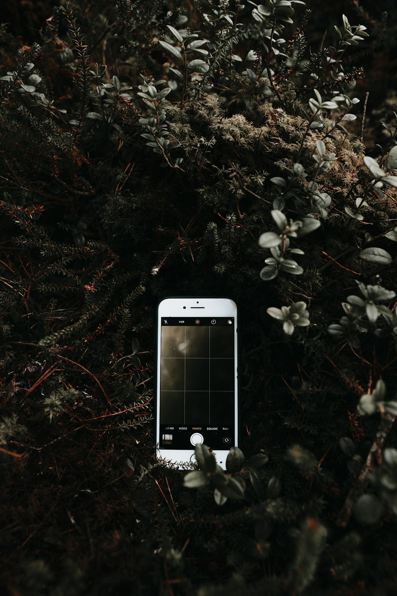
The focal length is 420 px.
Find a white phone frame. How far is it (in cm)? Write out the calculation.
Pixel: (195, 311)
Edge pixels: (187, 466), (198, 297)
Size in pixels = √((198 - 187)² + (466 - 297)²) = 169 px
True size ≈ 13.9 cm
Depth = focal length · true size / size in pixels = 420 · 13.9 / 169 = 34.5 cm
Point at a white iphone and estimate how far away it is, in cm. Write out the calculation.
Pixel: (197, 377)
Edge pixels: (193, 461), (198, 297)
Size in pixels = √((198 - 193)² + (461 - 297)²) = 164 px
True size ≈ 13.1 cm
Depth = focal length · true size / size in pixels = 420 · 13.1 / 164 = 33.5 cm
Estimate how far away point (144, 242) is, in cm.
35.6
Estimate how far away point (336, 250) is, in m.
0.321
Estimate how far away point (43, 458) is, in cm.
29.9
